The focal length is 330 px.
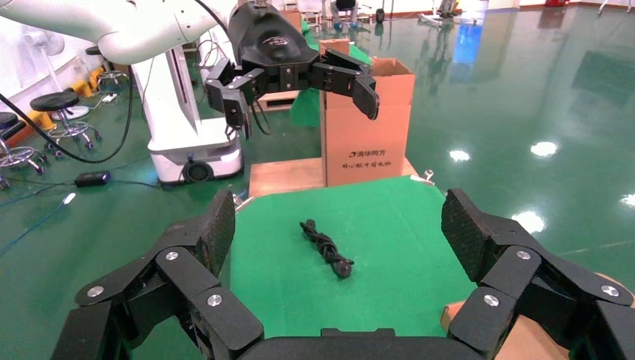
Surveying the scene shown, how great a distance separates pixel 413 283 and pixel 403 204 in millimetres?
276

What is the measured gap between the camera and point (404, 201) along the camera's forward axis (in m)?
0.932

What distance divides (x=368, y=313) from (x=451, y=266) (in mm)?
226

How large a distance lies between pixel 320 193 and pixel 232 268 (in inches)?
13.69

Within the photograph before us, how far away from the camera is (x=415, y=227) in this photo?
838mm

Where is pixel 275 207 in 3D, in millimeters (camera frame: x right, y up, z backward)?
(-127, -68, -935)

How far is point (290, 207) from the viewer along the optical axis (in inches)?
36.71

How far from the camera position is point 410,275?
2.334 ft

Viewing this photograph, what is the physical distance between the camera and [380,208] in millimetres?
911

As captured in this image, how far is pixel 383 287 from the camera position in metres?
0.690

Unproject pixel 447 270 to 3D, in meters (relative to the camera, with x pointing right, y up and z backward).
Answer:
(0.282, -0.191, -0.719)

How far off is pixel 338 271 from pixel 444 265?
23.8 cm

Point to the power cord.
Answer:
(327, 248)

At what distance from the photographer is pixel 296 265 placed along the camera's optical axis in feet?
2.471

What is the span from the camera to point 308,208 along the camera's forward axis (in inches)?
36.40

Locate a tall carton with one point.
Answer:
(367,121)
